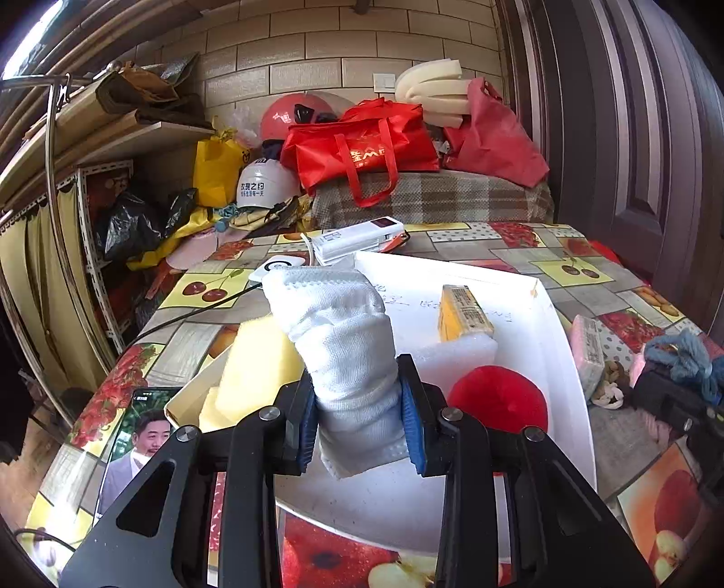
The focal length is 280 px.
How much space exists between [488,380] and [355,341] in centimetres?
9.8

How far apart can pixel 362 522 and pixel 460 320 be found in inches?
5.98

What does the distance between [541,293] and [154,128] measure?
2.867ft

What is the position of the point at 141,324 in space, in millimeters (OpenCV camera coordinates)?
(-777, 99, 776)

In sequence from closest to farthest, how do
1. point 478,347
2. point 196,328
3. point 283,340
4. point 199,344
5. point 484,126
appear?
point 283,340 < point 478,347 < point 199,344 < point 196,328 < point 484,126

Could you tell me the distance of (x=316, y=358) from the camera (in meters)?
0.089

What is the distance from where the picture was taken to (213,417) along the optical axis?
0.414 ft

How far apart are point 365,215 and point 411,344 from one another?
0.535m

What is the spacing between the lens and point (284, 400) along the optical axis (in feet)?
0.285

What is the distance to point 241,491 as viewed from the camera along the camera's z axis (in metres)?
0.048

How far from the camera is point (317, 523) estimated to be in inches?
3.42

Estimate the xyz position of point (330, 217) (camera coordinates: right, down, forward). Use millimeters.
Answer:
(-77, -213, 736)

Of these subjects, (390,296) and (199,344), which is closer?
(199,344)

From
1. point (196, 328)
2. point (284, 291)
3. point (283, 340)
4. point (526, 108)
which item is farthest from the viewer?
point (526, 108)

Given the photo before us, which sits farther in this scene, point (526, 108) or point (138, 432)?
point (526, 108)

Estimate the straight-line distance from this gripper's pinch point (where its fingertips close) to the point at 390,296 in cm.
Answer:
21.6

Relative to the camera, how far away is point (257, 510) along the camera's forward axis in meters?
0.044

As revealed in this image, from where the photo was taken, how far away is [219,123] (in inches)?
28.31

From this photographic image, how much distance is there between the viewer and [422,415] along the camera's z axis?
0.261 ft

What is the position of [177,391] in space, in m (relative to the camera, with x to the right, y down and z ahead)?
(-0.153, 0.080, 0.189)

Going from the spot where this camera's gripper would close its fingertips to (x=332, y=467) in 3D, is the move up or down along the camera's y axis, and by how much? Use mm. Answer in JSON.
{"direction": "down", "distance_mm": 34}

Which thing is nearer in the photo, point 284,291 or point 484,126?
point 284,291

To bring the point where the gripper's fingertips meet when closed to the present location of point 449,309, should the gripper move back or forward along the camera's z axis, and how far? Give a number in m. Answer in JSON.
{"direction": "forward", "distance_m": 0.087}

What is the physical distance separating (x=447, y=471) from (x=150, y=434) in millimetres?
208

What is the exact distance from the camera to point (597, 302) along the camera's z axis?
0.304 m

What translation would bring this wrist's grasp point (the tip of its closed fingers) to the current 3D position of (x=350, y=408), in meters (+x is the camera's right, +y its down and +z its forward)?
(-0.002, 0.003, -0.041)

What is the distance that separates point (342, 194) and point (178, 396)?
0.656 meters
